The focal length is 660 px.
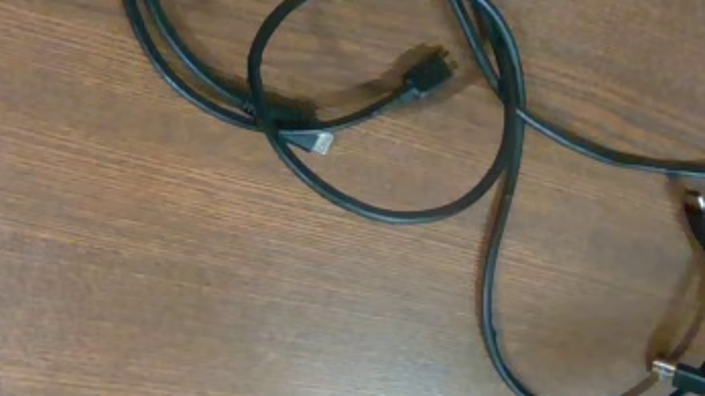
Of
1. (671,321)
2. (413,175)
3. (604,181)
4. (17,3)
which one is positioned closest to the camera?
(17,3)

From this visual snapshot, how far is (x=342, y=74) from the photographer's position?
12.62 inches

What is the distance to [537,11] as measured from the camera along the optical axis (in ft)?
1.12

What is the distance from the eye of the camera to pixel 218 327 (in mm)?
323

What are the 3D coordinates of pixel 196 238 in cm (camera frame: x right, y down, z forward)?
(-7.4, 1.9, 31.4)

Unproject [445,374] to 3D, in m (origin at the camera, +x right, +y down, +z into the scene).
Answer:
(0.051, 0.096, 0.357)

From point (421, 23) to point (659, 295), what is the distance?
0.21m

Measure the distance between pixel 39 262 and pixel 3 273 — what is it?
16mm

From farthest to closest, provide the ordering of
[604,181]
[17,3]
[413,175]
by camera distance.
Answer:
[604,181]
[413,175]
[17,3]

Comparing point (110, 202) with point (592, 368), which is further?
point (592, 368)

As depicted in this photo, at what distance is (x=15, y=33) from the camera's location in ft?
0.93

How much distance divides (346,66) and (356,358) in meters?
0.15

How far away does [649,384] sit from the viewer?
0.39 m

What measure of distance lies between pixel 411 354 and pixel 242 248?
0.11 metres

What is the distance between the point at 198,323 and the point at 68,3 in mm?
157

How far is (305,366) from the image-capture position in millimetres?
337

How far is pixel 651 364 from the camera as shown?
0.39 metres

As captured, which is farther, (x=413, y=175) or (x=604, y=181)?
(x=604, y=181)

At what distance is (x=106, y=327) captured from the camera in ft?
1.02

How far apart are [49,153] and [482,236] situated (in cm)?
21.5

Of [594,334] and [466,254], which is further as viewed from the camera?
[594,334]

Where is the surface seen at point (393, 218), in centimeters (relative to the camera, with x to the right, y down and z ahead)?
(2.1, 1.1, 33.6)

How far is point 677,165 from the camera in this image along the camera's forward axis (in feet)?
1.23
